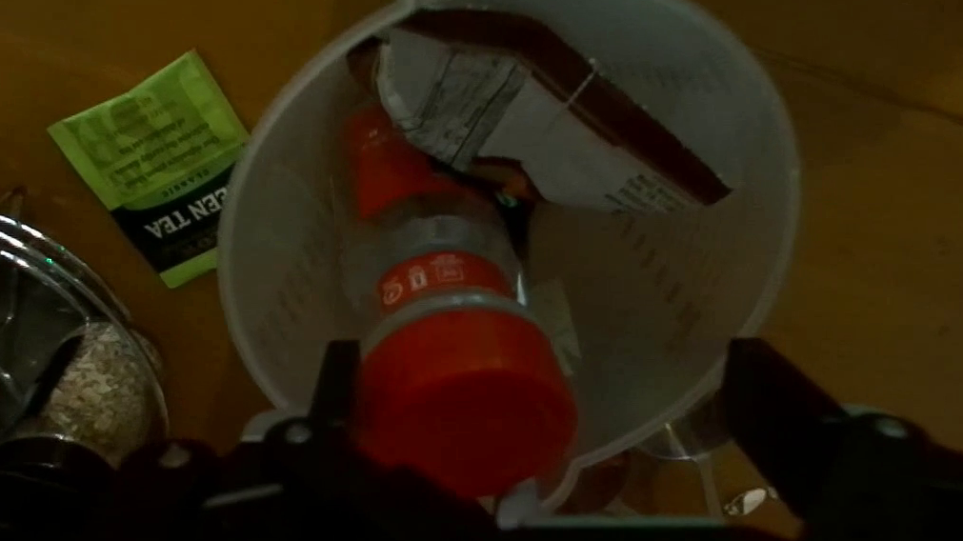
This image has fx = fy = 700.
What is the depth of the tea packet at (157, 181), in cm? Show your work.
Physical span ≈ 6.6 cm
Endpoints: (109, 212), (244, 127)
Apparent span = √((244 - 109)² + (212 - 127)²) = 160 px
Depth = focal length × physical span / apparent span = 700 × 6.6 / 160 = 28.9 cm
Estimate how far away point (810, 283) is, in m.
0.310
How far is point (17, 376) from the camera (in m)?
0.289
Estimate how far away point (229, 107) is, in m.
0.265
